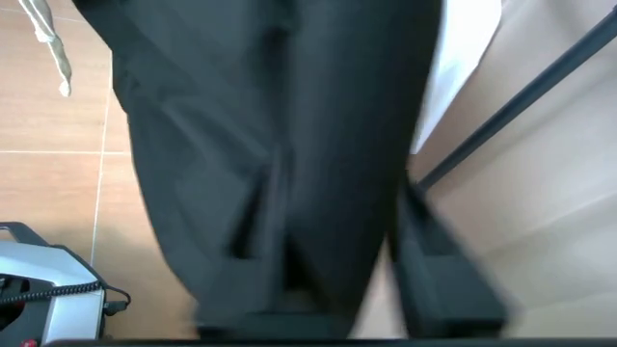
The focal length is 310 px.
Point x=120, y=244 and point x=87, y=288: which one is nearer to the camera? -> point x=87, y=288
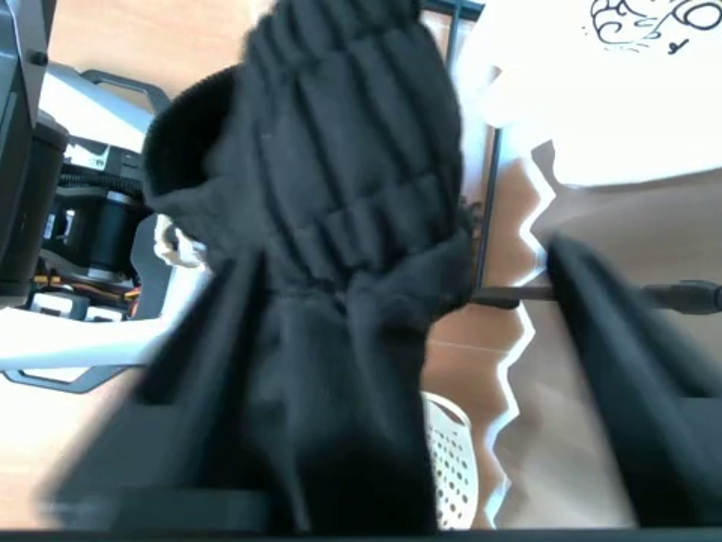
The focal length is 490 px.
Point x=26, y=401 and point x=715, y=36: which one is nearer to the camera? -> point x=715, y=36
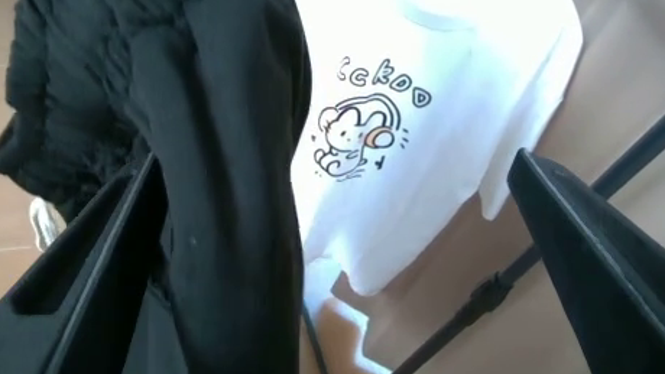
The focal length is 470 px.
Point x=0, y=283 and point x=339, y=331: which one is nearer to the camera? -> point x=0, y=283
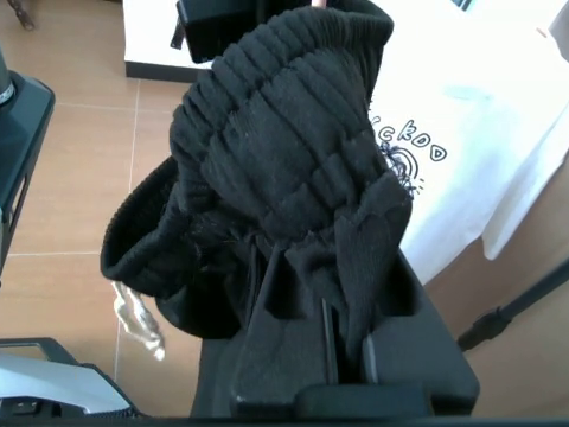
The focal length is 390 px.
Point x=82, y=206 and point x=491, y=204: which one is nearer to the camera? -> point x=491, y=204
